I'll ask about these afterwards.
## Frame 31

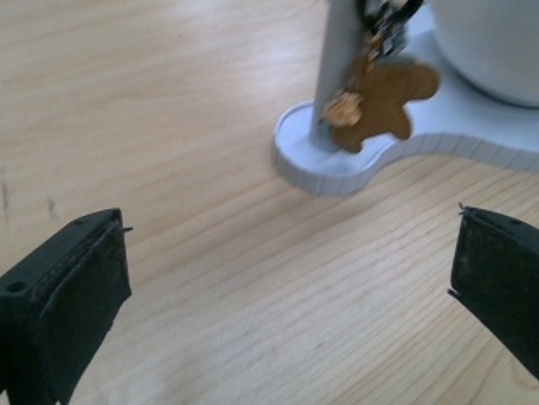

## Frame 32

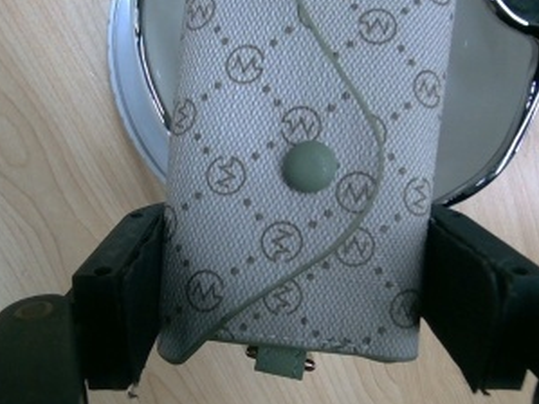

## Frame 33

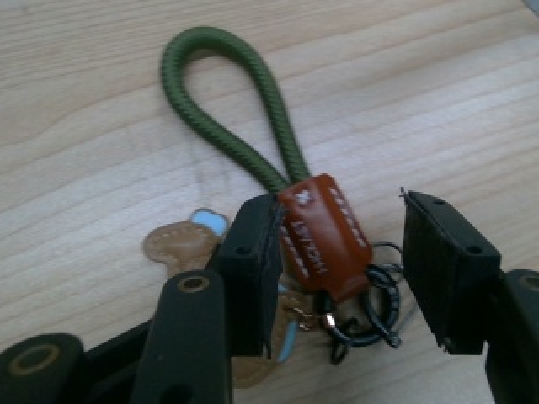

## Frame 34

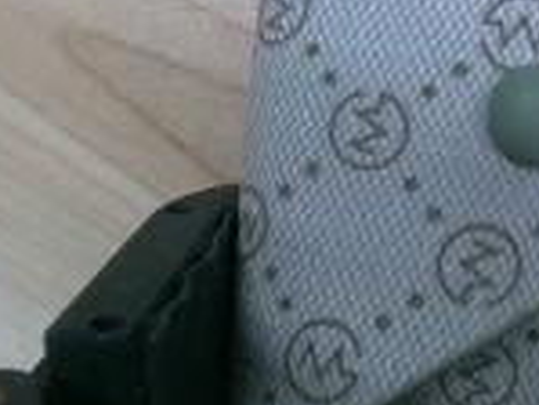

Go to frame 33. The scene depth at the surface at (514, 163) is 127 millimeters.
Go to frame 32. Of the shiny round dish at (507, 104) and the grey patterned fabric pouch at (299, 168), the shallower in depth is the grey patterned fabric pouch.
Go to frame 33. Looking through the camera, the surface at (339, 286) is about 112 millimeters away.
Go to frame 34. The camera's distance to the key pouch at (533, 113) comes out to 70 millimeters.
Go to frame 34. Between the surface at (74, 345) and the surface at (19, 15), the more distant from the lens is the surface at (19, 15).
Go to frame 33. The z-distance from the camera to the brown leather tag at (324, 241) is 113 millimeters.
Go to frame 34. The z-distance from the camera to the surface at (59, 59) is 115 millimeters.
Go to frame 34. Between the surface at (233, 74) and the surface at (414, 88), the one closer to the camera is the surface at (414, 88).
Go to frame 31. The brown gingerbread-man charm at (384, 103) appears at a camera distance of 160 millimeters.
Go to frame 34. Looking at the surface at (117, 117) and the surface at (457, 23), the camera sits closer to the surface at (457, 23).
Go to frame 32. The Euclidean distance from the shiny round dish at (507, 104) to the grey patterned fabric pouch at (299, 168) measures 87 millimeters.
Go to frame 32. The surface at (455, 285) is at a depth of 77 millimeters.
